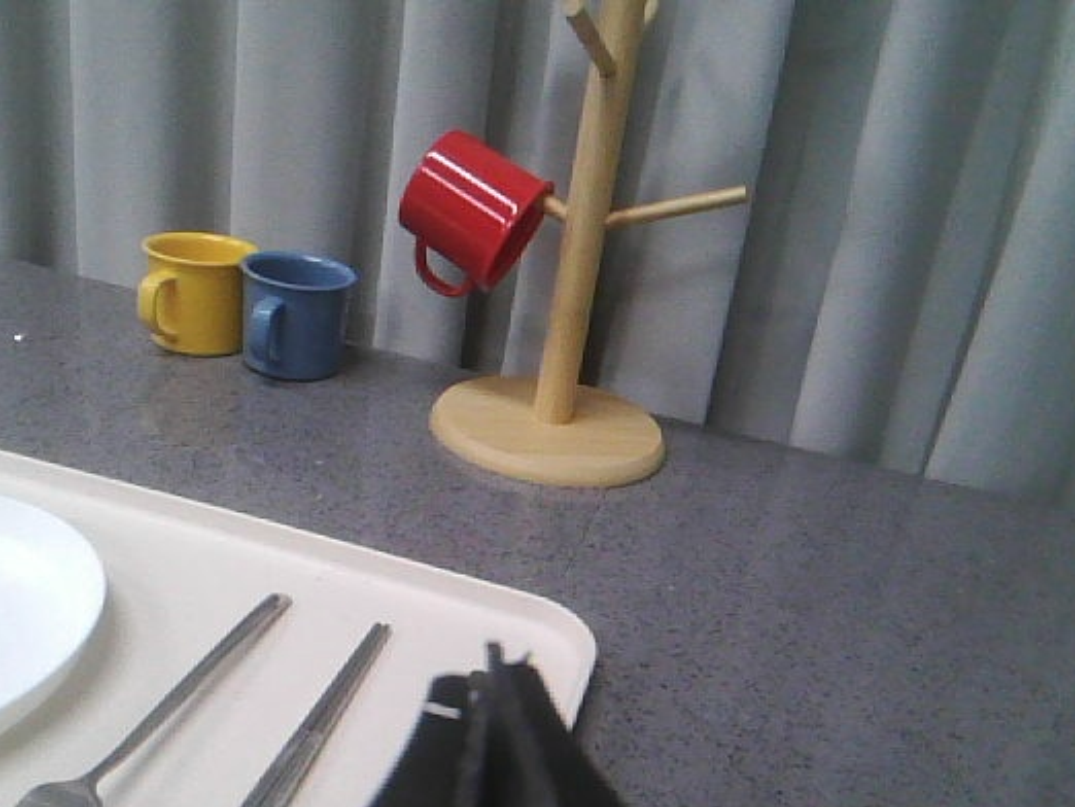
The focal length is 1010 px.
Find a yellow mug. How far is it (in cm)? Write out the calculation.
Pixel: (192, 289)
Endpoints: (138, 288), (241, 298)
Apparent size = sqrt((241 - 138)**2 + (298 - 288)**2) = 103 px
Physical size ~ 6.5 cm
Distance = focal length * physical size / apparent size = 1010 * 6.5 / 103 = 63.7 cm
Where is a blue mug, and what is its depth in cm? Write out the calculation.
Pixel: (297, 293)
Endpoints: (246, 316), (347, 316)
Apparent size = 347 - 246 = 101 px
Physical size ~ 6.7 cm
Distance = focal length * physical size / apparent size = 1010 * 6.7 / 101 = 67.0 cm
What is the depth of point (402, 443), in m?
0.597
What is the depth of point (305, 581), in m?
0.445
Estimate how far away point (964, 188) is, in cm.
61.7
